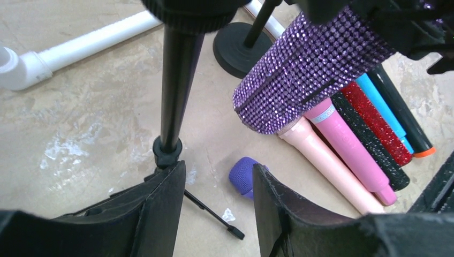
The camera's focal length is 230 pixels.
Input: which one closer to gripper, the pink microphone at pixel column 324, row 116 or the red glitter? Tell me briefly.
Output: Nearer: the pink microphone
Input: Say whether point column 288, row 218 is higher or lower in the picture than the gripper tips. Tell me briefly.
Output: In the picture, point column 288, row 218 appears lower than the gripper tips.
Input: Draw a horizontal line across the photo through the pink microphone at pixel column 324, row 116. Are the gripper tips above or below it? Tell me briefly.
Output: The gripper tips appear below the pink microphone at pixel column 324, row 116 in the photo.
